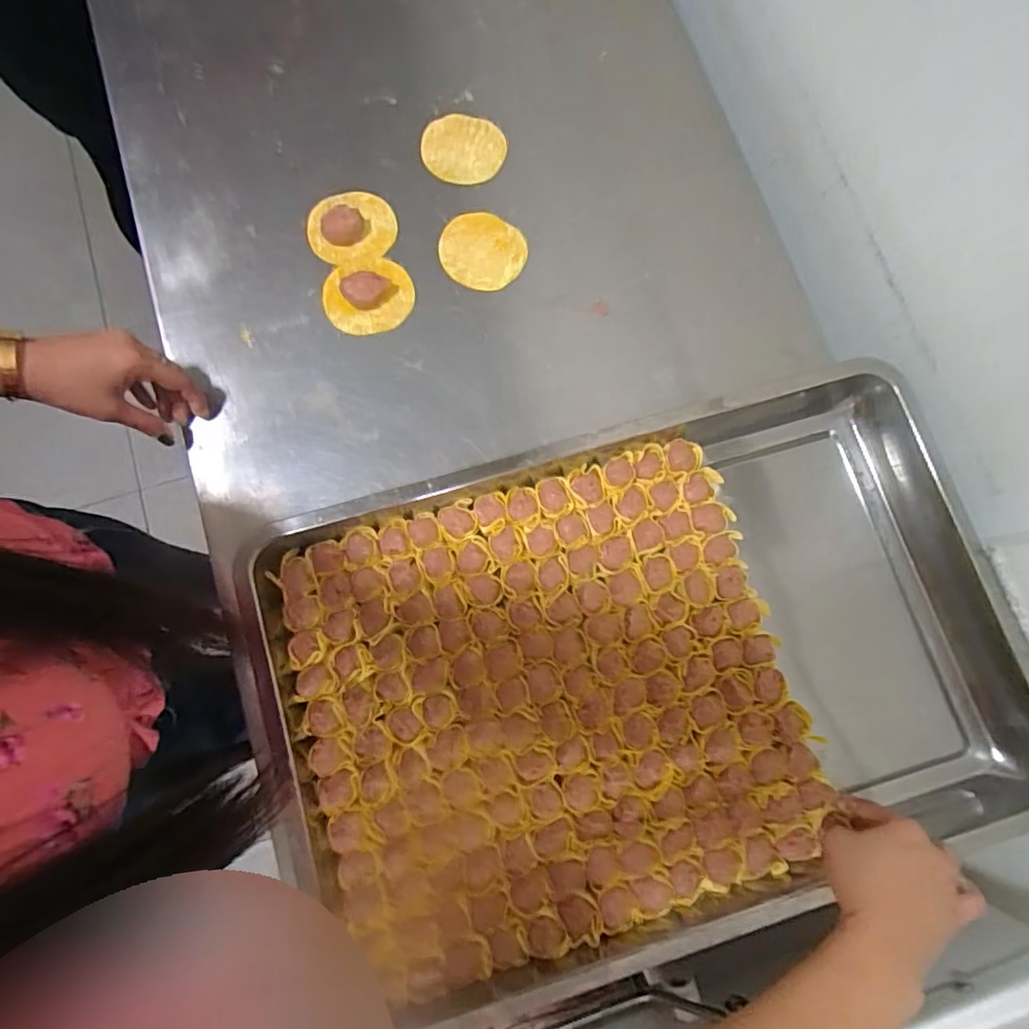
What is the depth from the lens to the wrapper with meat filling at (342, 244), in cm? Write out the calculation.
Edge pixels: (305, 228), (398, 228)
True span across the view: about 9.0 cm
Span in pixels = 398 - 305 = 93 px
Focal length: about 600 px
Distance from the camera = focal length * true span / span in pixels = 600 * 9.0 / 93 = 58.1 cm
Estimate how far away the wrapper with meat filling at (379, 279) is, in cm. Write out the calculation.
Edge pixels: (321, 297), (416, 297)
True span across the view: about 9.0 cm
Span in pixels = 416 - 321 = 95 px
Distance from the camera = focal length * true span / span in pixels = 600 * 9.0 / 95 = 56.8 cm
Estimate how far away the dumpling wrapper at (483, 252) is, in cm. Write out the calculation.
Edge pixels: (437, 252), (528, 252)
True span across the view: about 8.9 cm
Span in pixels = 528 - 437 = 91 px
Distance from the camera = focal length * true span / span in pixels = 600 * 8.9 / 91 = 58.7 cm
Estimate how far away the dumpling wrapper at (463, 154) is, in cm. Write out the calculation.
Edge pixels: (419, 149), (507, 149)
True span across the view: about 9.1 cm
Span in pixels = 507 - 419 = 88 px
Distance from the camera = focal length * true span / span in pixels = 600 * 9.1 / 88 = 62.0 cm
